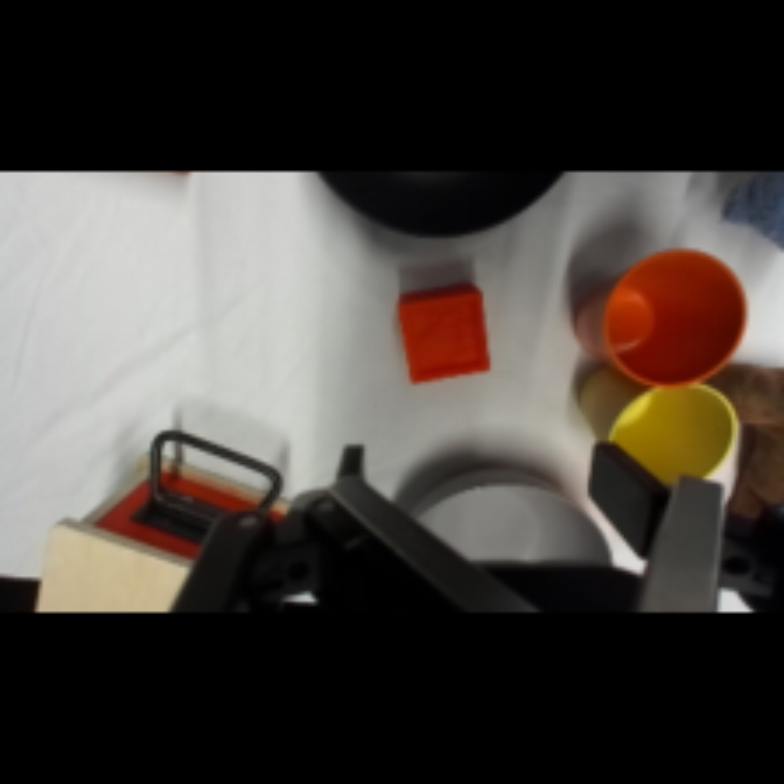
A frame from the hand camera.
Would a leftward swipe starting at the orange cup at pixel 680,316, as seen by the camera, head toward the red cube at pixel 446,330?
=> yes
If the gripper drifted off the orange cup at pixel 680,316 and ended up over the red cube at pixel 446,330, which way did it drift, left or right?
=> left
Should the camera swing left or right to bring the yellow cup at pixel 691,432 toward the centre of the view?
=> right
